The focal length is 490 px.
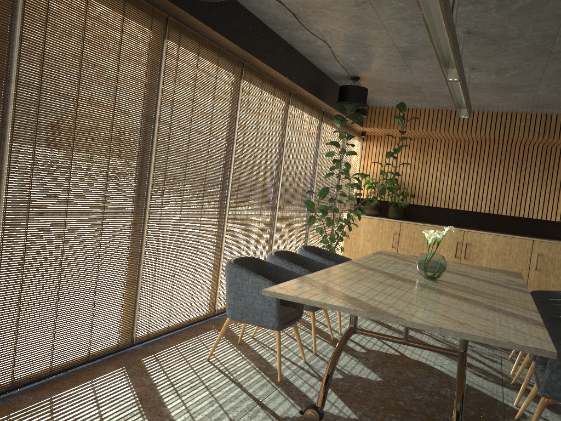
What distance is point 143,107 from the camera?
14.5 feet

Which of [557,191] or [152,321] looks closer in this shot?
[152,321]

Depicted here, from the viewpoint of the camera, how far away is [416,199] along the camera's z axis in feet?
34.5

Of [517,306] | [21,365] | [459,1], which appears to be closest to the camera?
[21,365]

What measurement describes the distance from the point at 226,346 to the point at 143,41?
2973mm

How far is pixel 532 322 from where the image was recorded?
336cm

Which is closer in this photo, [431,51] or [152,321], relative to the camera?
[152,321]

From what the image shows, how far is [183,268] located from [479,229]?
711 centimetres

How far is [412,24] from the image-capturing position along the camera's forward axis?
5.05 m

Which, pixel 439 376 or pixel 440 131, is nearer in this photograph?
pixel 439 376

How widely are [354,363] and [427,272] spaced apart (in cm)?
116

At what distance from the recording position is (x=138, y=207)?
14.3 ft

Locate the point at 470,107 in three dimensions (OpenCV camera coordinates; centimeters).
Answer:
(245, -133, 627)

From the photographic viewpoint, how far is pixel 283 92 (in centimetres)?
683

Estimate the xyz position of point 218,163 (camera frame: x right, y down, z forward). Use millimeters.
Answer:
(-698, -530, 5501)

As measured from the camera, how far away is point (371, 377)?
177 inches

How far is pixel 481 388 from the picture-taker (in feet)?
15.0

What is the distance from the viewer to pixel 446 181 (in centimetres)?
1028

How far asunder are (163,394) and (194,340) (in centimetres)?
132

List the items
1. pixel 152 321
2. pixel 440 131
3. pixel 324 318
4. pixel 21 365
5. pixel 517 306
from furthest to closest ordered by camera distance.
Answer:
pixel 440 131
pixel 324 318
pixel 152 321
pixel 517 306
pixel 21 365

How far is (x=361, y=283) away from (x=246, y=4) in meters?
3.09

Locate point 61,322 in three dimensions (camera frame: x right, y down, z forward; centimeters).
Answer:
(-168, 86, 372)

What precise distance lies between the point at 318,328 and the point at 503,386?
2.12 meters
